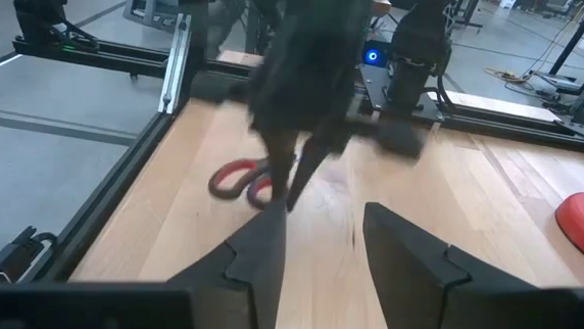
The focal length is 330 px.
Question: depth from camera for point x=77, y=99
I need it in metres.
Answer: ~1.988 m.

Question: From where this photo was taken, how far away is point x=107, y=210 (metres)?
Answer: ~0.305 m.

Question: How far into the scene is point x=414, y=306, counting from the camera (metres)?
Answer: ~0.071 m.

